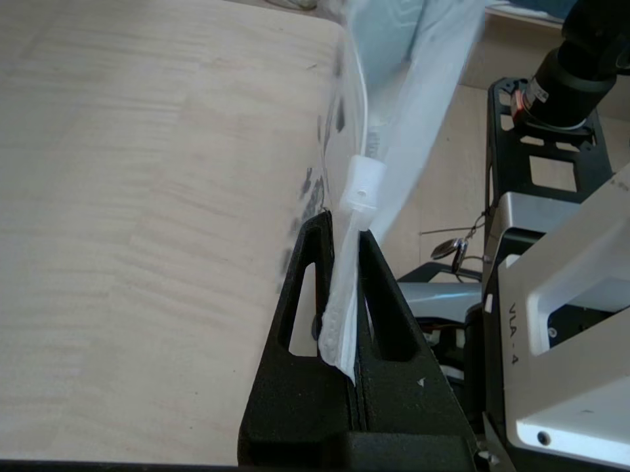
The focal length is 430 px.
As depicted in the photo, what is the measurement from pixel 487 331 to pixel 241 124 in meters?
0.353

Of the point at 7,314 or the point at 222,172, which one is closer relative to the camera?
the point at 7,314

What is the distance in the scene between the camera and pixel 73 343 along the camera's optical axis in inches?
8.59

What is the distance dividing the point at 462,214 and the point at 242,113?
104.9cm

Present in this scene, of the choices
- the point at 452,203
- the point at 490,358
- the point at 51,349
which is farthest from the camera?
the point at 452,203

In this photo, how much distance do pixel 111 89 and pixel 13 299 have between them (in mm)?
173

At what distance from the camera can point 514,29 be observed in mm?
1297

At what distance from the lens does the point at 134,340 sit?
0.224m

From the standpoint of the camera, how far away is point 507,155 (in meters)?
0.561

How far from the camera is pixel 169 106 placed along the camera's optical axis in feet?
1.037

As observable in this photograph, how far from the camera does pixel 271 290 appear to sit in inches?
10.02

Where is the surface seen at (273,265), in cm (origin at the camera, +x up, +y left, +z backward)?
(-1.8, 2.6, -26.4)

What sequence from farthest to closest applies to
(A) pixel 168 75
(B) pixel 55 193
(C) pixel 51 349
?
(A) pixel 168 75
(B) pixel 55 193
(C) pixel 51 349

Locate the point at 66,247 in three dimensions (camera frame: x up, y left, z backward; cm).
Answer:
(-0.7, 14.8, -24.6)

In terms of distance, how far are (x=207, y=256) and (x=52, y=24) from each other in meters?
0.260

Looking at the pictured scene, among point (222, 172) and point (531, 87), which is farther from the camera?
point (531, 87)

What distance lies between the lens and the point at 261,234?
10.73 inches

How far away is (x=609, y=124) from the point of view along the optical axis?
5.228 ft

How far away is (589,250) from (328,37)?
0.914 feet

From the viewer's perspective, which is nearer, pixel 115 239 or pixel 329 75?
pixel 115 239

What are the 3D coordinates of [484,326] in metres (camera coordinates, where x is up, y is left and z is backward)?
(-0.103, -0.193, -0.495)

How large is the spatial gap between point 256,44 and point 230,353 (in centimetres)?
26.5

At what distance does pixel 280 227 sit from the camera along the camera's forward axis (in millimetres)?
279
